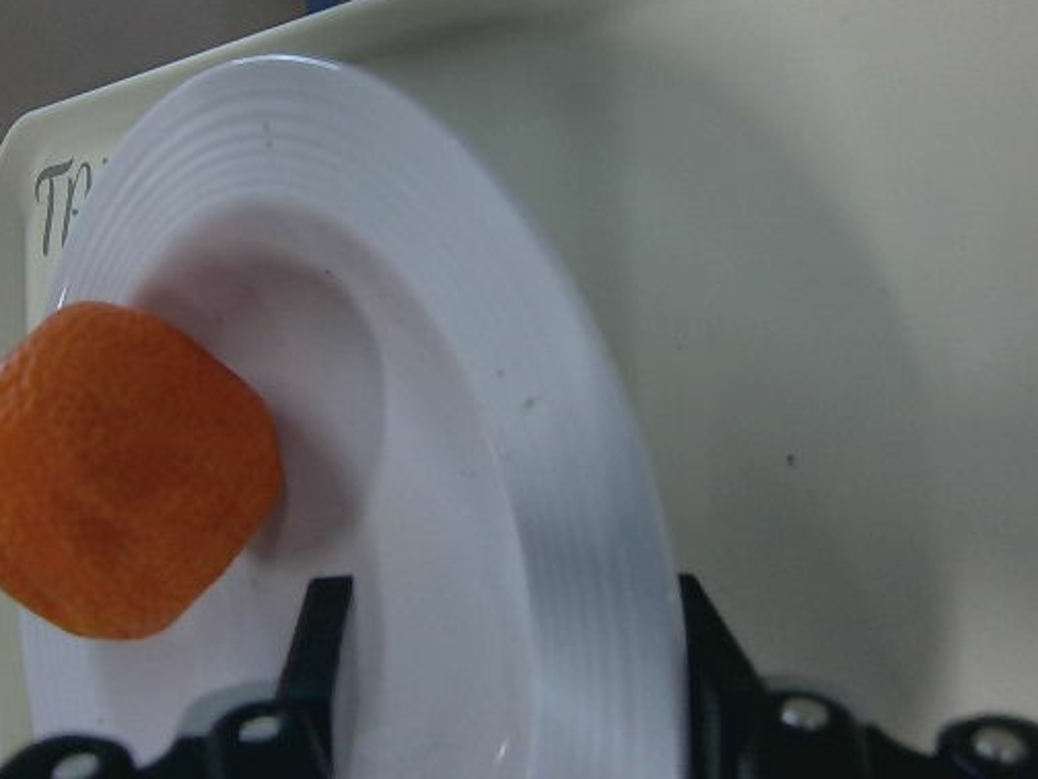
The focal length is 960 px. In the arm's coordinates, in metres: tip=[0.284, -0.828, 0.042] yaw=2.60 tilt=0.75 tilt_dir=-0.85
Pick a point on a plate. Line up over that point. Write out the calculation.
Plate: pixel (285, 211)
Going straight down, the gripper lands at: (498, 629)
Gap right in the image: about -0.028 m
Gap up in the image: about 0.072 m
Image right, in the arm's axes = (cos(yaw), sin(yaw)) = (cos(2.60), sin(2.60)) = (-0.857, 0.516)
Image up, in the arm's axes = (-sin(yaw), cos(yaw)) = (-0.516, -0.857)
Move = gap right * image right + gap up * image up = -0.028 * (-0.857, 0.516) + 0.072 * (-0.516, -0.857) = (-0.013, -0.076) m
Target = tip + move = (0.284, -0.828) + (-0.013, -0.076) = (0.271, -0.904) m
Length of the move = sqrt((-0.013)^2 + (-0.076)^2) = 0.077 m
Lined up already (within 0.02 m)? 0.077 >= 0.02, so no
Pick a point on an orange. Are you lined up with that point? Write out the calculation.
Orange: pixel (101, 479)
Going straight down, the gripper lands at: (498, 629)
Gap right in the image: about -0.073 m
Gap up in the image: about 0.024 m
Image right, in the arm's axes = (cos(yaw), sin(yaw)) = (cos(2.60), sin(2.60)) = (-0.857, 0.516)
Image up, in the arm's axes = (-sin(yaw), cos(yaw)) = (-0.516, -0.857)
Move = gap right * image right + gap up * image up = -0.073 * (-0.857, 0.516) + 0.024 * (-0.516, -0.857) = (0.050, -0.058) m
Target = tip + move = (0.284, -0.828) + (0.050, -0.058) = (0.334, -0.886) m
Length of the move = sqrt(0.050^2 + (-0.058)^2) = 0.077 m
Lined up (within 0.02 m)? 0.077 >= 0.02, so no
